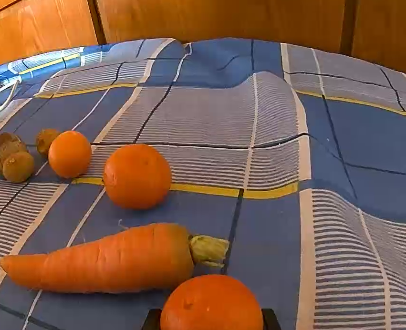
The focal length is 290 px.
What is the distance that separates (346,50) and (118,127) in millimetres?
352

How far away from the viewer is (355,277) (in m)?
0.116

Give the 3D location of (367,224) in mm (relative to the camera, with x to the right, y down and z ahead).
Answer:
(95, 30, 147)

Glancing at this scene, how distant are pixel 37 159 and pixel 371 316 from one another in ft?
0.901

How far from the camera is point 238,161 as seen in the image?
204mm

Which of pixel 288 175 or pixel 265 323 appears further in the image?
pixel 288 175

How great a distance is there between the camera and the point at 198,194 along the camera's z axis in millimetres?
182

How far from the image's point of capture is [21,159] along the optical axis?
0.211 m

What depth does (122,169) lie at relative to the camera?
165 mm

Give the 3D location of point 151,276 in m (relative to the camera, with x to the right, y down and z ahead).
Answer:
(-0.023, 0.047, 0.118)

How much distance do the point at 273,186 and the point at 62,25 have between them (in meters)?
0.483

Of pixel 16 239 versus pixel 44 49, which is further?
pixel 44 49

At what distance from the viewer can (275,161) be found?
0.194 m

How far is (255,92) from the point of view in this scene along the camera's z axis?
26.6 cm

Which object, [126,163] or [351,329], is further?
[126,163]

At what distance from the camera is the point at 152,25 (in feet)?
1.424

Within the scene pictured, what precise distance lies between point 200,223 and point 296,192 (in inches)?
2.32
